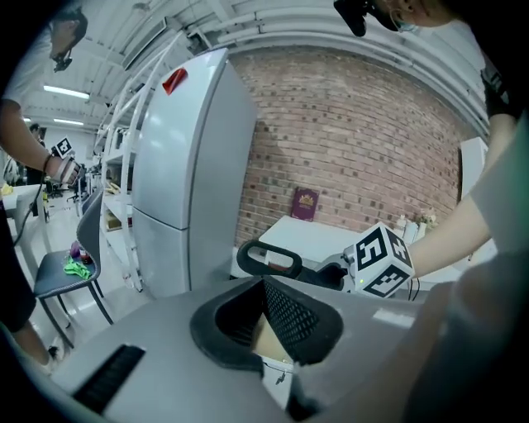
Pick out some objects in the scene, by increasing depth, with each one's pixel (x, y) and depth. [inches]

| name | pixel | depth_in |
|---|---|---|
| white refrigerator | [190, 165] | 16.6 |
| maroon booklet | [305, 200] | 33.4 |

